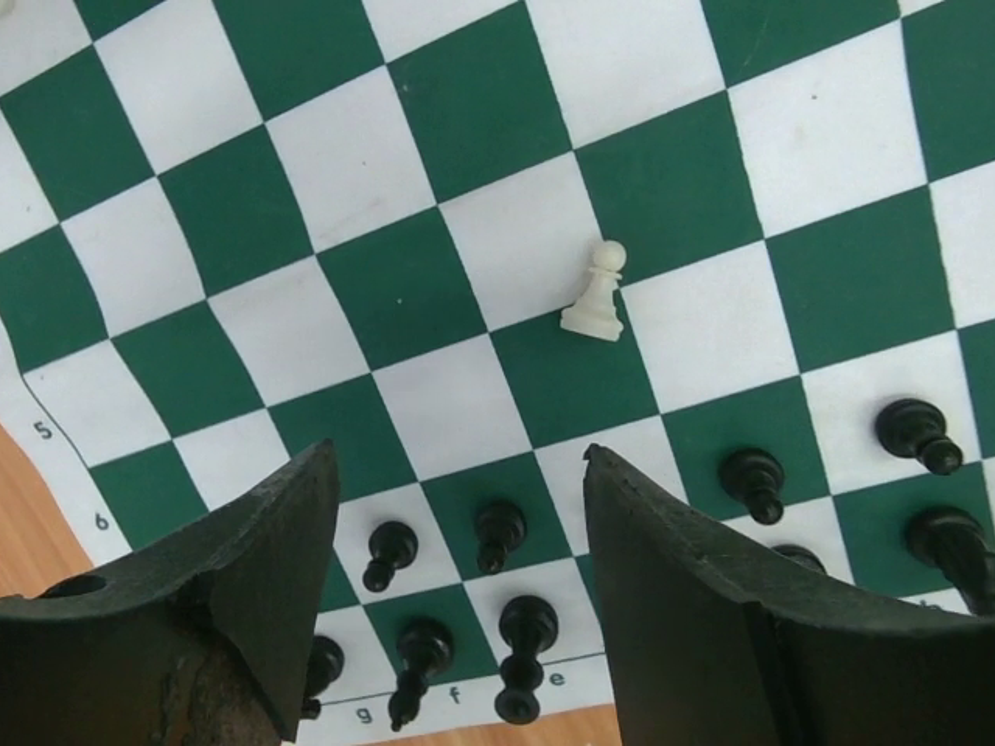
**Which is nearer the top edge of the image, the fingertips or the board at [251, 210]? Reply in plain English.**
The board at [251, 210] is nearer the top of the image than the fingertips.

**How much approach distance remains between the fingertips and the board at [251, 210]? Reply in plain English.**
Depth-wise, along the approach, the board at [251, 210] lies in front of the fingers by 74 millimeters.

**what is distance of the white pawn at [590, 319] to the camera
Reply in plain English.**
In camera coordinates, the white pawn at [590, 319] has a depth of 170 millimeters.

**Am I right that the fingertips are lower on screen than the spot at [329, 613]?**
No.

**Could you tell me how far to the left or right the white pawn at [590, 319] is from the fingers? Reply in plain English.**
Measured sideways from the fingers, the position of the white pawn at [590, 319] is 32 millimeters to the right.

